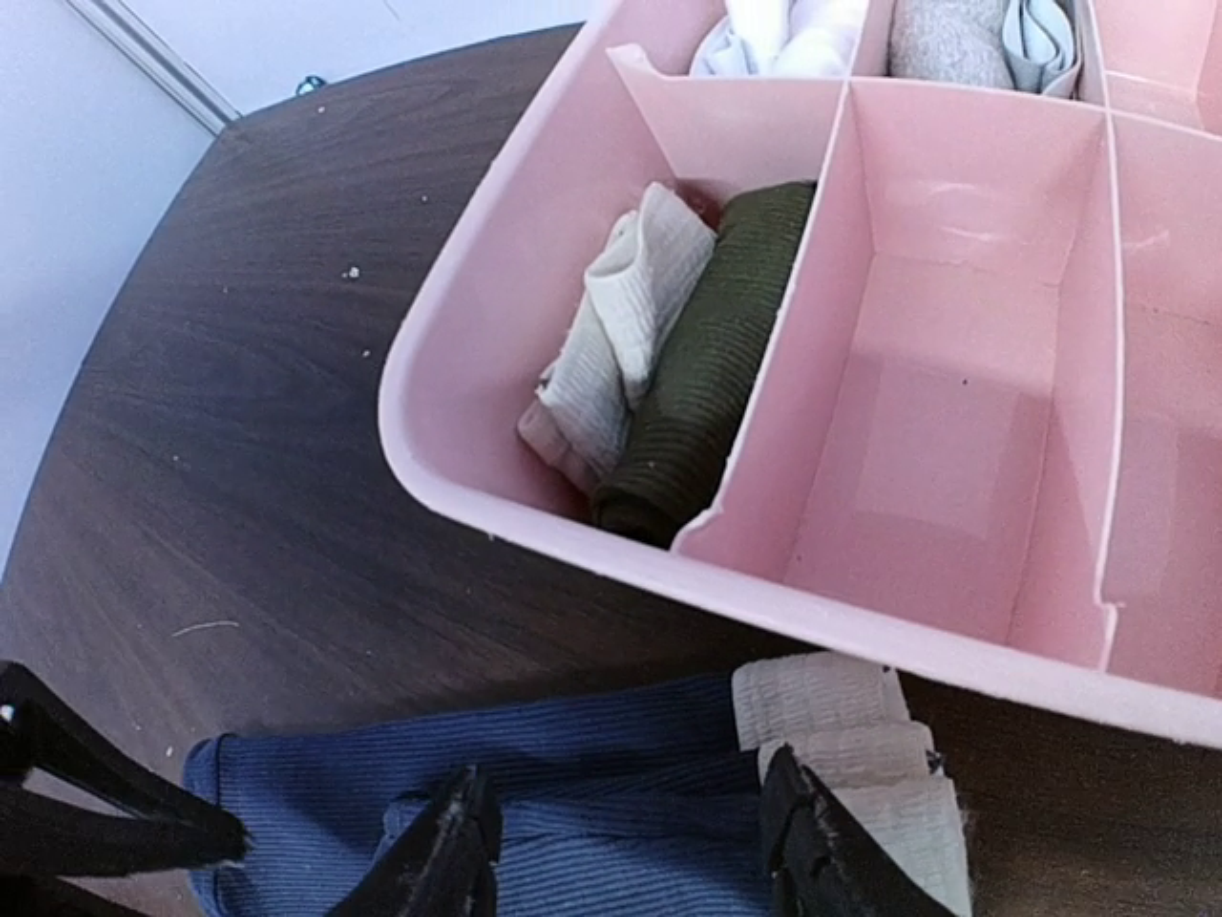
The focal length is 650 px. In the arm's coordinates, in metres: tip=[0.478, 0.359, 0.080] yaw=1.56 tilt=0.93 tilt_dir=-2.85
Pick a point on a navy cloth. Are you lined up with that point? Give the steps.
Navy cloth: at (312, 797)
Going straight down, the gripper lands at: (714, 783)
Error right in the picture ≈ -0.133 m
Error up in the picture ≈ -0.012 m
Picture right, in the arm's axes = (cos(yaw), sin(yaw)) = (cos(1.56), sin(1.56)) = (0.011, 1.000)
Picture up, in the arm's axes = (-sin(yaw), cos(yaw)) = (-1.000, 0.011)
Move = error right * picture right + error up * picture up = -0.133 * (0.011, 1.000) + (-0.012) * (-1.000, 0.011) = (0.011, -0.133) m
Goal = tip + move = (0.478, 0.359) + (0.011, -0.133) = (0.489, 0.226) m
Length of the move = sqrt(0.011^2 + (-0.133)^2) = 0.133 m
Lined up (within 0.02 m)? 0.133 >= 0.02, so no
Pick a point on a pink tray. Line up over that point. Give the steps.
Pink tray: at (969, 497)
Going straight down, the gripper lands at: (714, 783)
Error right in the picture ≈ 0.067 m
Error up in the picture ≈ 0.061 m
Picture right, in the arm's axes = (cos(yaw), sin(yaw)) = (cos(1.56), sin(1.56)) = (0.011, 1.000)
Picture up, in the arm's axes = (-sin(yaw), cos(yaw)) = (-1.000, 0.011)
Move = error right * picture right + error up * picture up = 0.067 * (0.011, 1.000) + 0.061 * (-1.000, 0.011) = (-0.060, 0.068) m
Goal = tip + move = (0.478, 0.359) + (-0.060, 0.068) = (0.418, 0.427) m
Length of the move = sqrt((-0.060)^2 + 0.068^2) = 0.091 m
Lined up before the move (within 0.02 m)? 0.091 >= 0.02, so no
